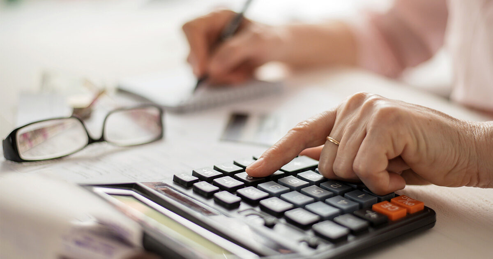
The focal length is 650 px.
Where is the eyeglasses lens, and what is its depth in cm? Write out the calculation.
Position in the image: (51, 139)
Edge pixels: (17, 145), (86, 132)
Size in pixels = √((86 − 17)² + (145 − 132)²) = 70 px
Real size ≈ 5.2 cm
Depth = focal length × real size / size in pixels = 650 × 5.2 / 70 = 48.3 cm
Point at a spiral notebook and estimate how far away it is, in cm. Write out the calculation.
Position in the image: (183, 91)
Edge pixels: (118, 86), (279, 91)
Size in pixels = √((279 − 118)² + (91 − 86)²) = 161 px
Real size ≈ 16.0 cm
Depth = focal length × real size / size in pixels = 650 × 16.0 / 161 = 64.6 cm
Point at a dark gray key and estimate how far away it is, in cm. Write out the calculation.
Position in the image: (330, 231)
Edge pixels: (311, 226), (347, 234)
Size in pixels = √((347 − 311)² + (234 − 226)²) = 37 px
Real size ≈ 2.0 cm
Depth = focal length × real size / size in pixels = 650 × 2.0 / 37 = 35.1 cm
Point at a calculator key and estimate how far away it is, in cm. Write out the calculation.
Position in the image: (300, 165)
Edge pixels: (280, 169), (318, 161)
Size in pixels = √((318 − 280)² + (169 − 161)²) = 39 px
Real size ≈ 2.6 cm
Depth = focal length × real size / size in pixels = 650 × 2.6 / 39 = 43.3 cm
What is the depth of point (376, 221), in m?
0.37
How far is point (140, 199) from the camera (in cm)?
39.4
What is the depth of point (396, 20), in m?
0.79
